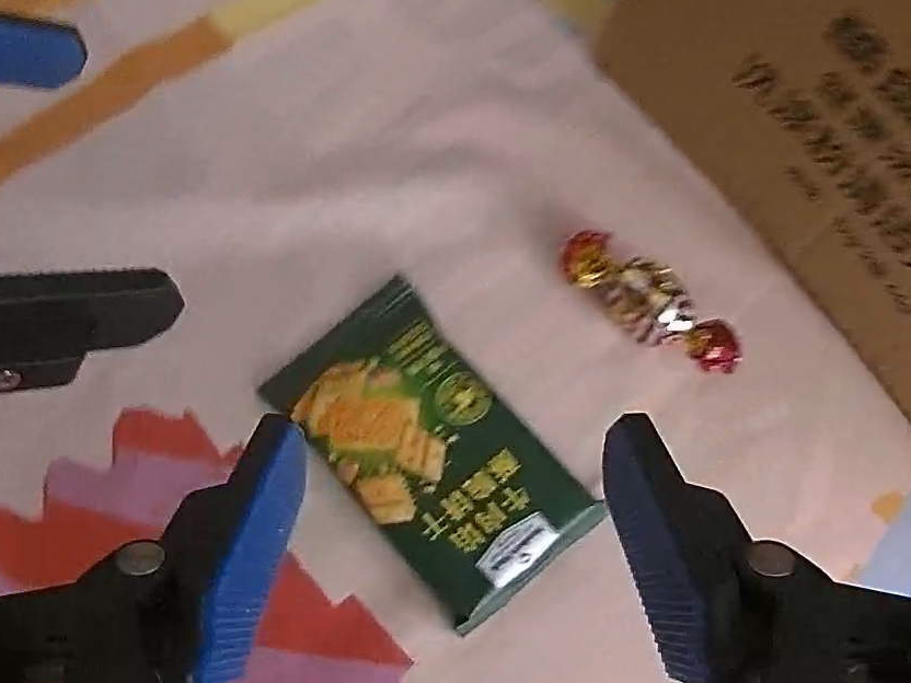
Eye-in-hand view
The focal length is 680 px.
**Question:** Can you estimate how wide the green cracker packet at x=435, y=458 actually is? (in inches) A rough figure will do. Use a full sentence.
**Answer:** Side to side, the width of the green cracker packet at x=435, y=458 is about 2 in.

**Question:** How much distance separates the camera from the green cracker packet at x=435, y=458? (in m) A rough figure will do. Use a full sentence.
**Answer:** Looking through the camera, the green cracker packet at x=435, y=458 is about 0.17 m away.

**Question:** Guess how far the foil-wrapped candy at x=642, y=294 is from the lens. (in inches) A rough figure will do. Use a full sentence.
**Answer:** In this image, the depth of the foil-wrapped candy at x=642, y=294 is roughly 7 in.

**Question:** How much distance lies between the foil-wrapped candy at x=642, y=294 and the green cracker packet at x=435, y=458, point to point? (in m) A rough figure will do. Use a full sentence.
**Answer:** The vector from the foil-wrapped candy at x=642, y=294 to the green cracker packet at x=435, y=458 has a length of 0.07 m.

